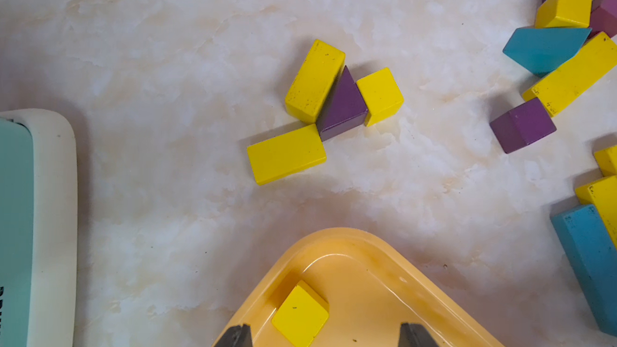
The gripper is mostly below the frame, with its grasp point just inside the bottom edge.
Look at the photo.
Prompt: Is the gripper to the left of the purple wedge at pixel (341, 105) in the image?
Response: yes

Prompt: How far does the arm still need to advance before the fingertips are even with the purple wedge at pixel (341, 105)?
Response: Around 18.1 cm forward.

